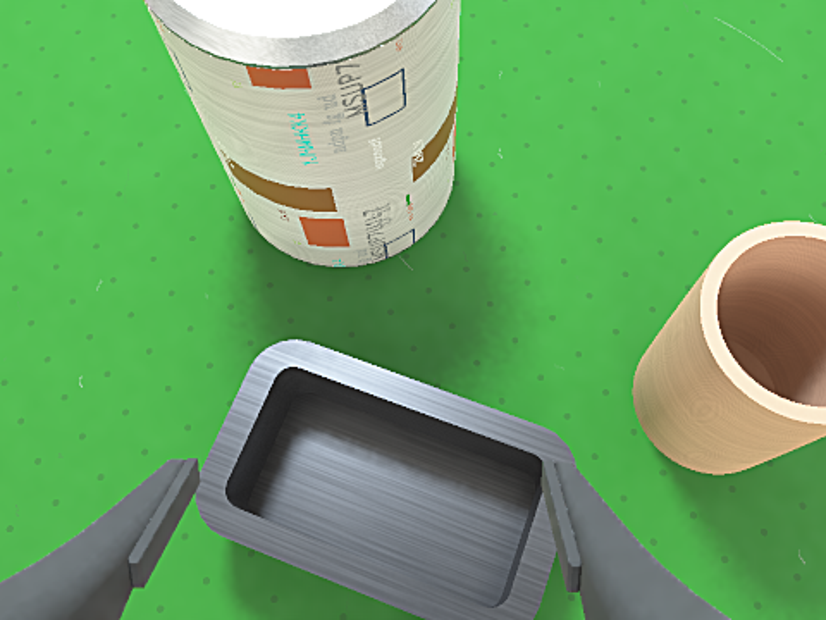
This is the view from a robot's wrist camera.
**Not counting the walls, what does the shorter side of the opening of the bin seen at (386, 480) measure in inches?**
1.6

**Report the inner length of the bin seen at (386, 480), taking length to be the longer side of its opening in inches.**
3.0

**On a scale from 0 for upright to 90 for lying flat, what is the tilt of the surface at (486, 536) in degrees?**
90

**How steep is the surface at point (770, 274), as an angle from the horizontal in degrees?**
90

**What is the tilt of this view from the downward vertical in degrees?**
21

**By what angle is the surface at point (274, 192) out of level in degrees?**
90

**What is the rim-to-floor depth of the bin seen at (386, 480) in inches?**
1.1

